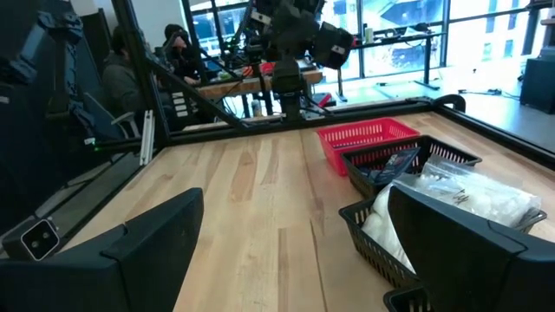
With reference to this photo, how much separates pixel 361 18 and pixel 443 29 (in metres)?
1.010

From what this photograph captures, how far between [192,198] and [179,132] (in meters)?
0.772

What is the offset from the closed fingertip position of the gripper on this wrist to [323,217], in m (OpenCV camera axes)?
(0.054, 0.066, 0.283)

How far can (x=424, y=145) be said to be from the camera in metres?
0.457

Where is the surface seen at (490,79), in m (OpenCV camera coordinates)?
(2.604, -0.939, 3.419)

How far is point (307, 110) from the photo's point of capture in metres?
0.787

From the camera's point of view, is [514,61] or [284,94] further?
[514,61]

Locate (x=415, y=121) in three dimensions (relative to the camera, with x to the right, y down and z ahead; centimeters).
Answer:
(33.9, -8.4, 69.0)

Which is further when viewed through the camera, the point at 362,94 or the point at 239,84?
the point at 362,94

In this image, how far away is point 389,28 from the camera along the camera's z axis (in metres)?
3.487

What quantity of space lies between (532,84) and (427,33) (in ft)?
4.258

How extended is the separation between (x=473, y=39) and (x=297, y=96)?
3801mm

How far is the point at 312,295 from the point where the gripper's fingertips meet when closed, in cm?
20.8

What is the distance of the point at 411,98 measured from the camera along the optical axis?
0.791 metres

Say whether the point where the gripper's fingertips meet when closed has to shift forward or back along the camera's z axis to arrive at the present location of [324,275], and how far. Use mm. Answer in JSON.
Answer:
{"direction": "forward", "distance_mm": 190}

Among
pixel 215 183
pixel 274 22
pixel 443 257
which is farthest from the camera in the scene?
pixel 215 183

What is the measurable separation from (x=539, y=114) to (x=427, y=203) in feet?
10.990

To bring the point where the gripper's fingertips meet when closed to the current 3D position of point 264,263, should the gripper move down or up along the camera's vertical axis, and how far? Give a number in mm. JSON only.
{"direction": "down", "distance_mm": 106}

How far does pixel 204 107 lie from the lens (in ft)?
2.410

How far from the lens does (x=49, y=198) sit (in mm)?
2496

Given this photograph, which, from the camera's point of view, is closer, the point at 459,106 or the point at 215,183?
the point at 215,183

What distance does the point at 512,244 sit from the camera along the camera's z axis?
6.2 cm

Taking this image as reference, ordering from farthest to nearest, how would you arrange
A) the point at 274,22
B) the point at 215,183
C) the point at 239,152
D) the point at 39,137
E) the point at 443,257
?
the point at 39,137 → the point at 239,152 → the point at 215,183 → the point at 274,22 → the point at 443,257

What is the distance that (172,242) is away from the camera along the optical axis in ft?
0.262

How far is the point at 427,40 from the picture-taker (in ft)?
11.464

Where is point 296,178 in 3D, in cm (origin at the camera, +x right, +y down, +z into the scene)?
(3.4, 4.1, 50.7)

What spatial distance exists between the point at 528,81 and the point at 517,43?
3.443 ft
